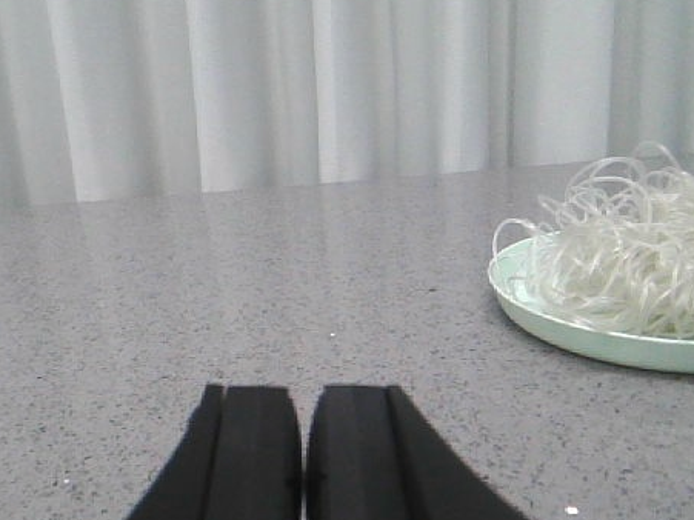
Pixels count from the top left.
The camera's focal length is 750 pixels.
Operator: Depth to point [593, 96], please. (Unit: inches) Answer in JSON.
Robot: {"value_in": 31.5}
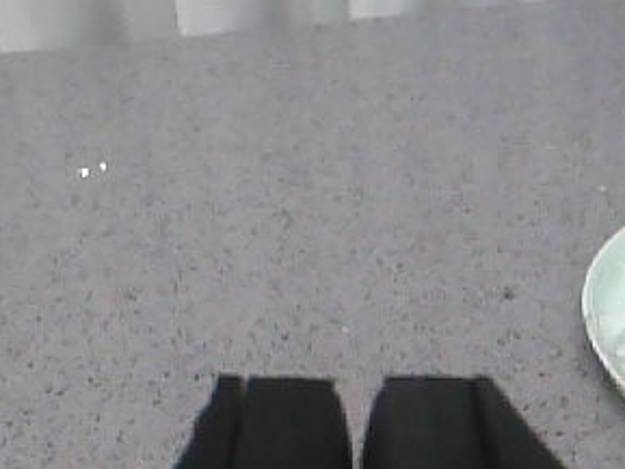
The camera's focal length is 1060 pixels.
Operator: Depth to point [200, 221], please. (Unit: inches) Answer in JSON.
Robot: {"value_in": 22.8}
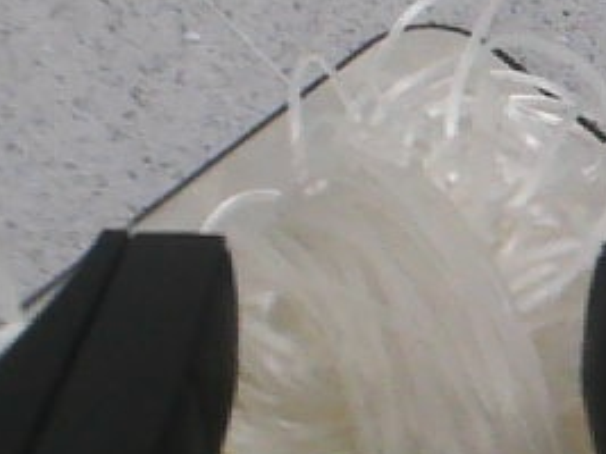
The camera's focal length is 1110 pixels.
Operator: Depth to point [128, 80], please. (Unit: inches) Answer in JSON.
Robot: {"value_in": 11.6}
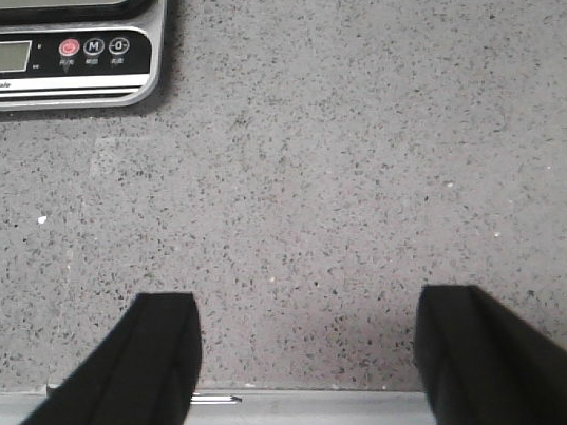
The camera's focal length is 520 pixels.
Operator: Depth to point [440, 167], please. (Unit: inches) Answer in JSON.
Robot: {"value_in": 11.1}
